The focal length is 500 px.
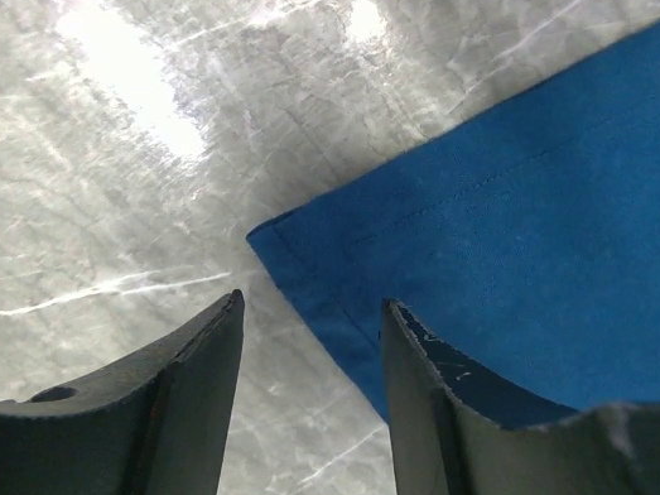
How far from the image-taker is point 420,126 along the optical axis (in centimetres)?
14.5

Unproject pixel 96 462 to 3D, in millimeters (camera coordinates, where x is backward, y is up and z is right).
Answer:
(-58, -26, -28)

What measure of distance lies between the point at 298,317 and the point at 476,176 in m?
0.074

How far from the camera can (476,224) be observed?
0.158 meters

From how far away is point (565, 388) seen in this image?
18.7 cm

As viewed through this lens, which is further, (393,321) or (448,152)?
(448,152)

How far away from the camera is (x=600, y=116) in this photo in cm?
14.7

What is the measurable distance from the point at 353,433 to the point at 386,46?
0.138m

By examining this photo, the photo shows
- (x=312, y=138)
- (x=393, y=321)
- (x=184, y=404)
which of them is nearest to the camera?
(x=184, y=404)

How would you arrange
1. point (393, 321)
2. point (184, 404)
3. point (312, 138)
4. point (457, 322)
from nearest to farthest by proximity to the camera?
point (184, 404) → point (393, 321) → point (312, 138) → point (457, 322)

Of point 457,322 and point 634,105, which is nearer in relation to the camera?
point 634,105

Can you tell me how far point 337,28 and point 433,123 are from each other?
0.038m

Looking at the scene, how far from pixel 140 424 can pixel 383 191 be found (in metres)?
0.101

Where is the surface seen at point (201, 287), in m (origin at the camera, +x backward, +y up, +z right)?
(-0.161, -0.013, -0.042)

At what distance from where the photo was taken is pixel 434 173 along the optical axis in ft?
0.495

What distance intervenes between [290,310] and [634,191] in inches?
4.63

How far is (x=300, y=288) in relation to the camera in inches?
6.42

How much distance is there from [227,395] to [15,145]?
0.307 ft

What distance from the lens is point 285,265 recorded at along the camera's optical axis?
15.9 cm

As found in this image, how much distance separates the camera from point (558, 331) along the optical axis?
0.579 feet

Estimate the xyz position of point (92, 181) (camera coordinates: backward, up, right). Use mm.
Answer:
(-145, 20, -70)

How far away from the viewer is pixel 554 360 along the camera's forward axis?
7.14 inches
